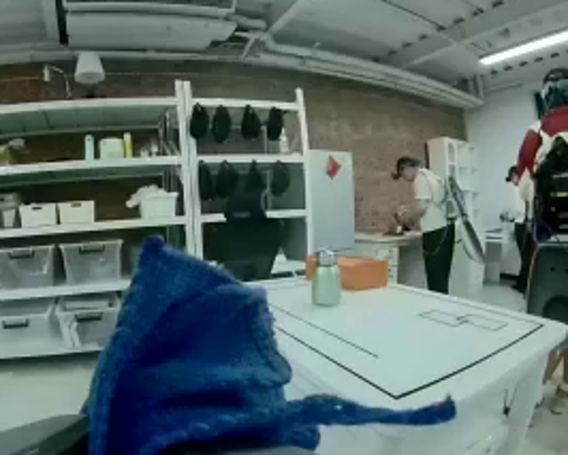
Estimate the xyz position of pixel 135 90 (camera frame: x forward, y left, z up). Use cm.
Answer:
(264.9, 124.0, 129.1)

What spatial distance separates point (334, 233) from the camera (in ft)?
9.826

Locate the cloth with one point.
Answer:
(176, 357)

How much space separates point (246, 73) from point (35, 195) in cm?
240.0

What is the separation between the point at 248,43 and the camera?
2853 millimetres

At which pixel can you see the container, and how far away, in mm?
[325, 280], 870 mm

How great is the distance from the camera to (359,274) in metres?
1.044

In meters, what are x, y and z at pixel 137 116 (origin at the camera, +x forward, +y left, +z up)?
(2.341, 1.082, 0.915)

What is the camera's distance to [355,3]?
3.027 metres

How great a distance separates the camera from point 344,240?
3077 millimetres

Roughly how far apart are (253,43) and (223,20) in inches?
16.54

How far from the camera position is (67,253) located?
1728mm

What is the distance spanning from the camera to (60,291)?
1.714 metres

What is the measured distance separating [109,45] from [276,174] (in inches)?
71.33

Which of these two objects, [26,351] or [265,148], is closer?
[26,351]

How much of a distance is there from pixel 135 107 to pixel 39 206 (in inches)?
39.47

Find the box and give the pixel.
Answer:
(366,272)

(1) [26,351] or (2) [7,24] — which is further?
(2) [7,24]

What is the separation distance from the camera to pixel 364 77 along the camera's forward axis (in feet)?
12.861

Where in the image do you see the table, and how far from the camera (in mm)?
[411, 336], 641 mm
